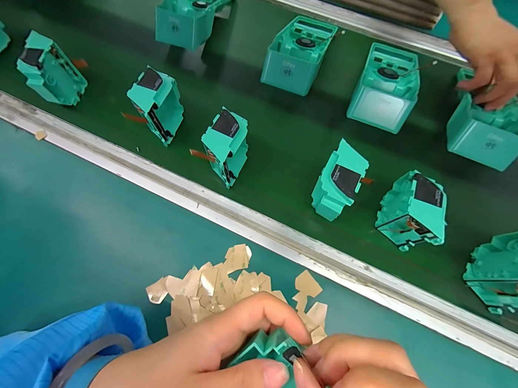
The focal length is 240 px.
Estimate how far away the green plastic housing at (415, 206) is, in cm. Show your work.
Edges: (408, 171), (408, 250)
Actual span ≈ 9.4 cm
Span in pixels = 250 − 171 = 79 px
Depth = focal length × actual span / span in pixels = 240 × 9.4 / 79 = 28.6 cm
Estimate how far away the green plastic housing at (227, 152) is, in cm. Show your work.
Edges: (226, 108), (226, 187)
Actual span ≈ 10.3 cm
Span in pixels = 187 − 108 = 79 px
Depth = focal length × actual span / span in pixels = 240 × 10.3 / 79 = 31.3 cm
